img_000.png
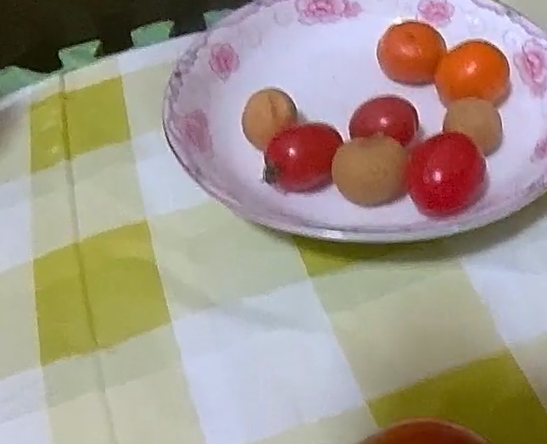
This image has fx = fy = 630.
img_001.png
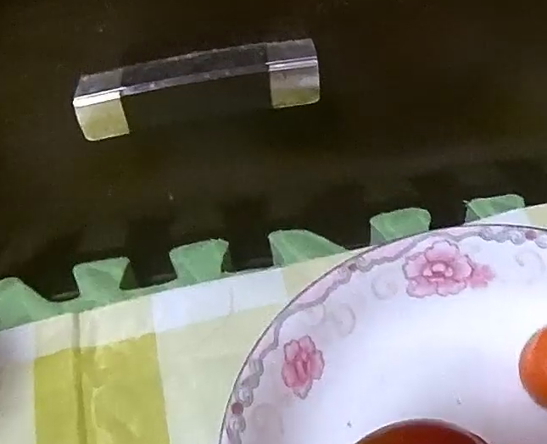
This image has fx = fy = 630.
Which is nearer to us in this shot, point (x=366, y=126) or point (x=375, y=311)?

Point (x=375, y=311)

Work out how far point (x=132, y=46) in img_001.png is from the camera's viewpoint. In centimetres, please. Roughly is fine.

23 cm

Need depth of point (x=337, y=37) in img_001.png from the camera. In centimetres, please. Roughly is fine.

24 cm

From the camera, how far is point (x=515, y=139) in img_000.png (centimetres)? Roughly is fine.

27 cm

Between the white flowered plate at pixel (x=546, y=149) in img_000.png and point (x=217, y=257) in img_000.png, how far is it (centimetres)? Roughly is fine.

14 cm

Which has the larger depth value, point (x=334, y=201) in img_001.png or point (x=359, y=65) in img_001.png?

Point (x=334, y=201) in img_001.png

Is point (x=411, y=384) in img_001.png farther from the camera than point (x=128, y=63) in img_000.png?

No

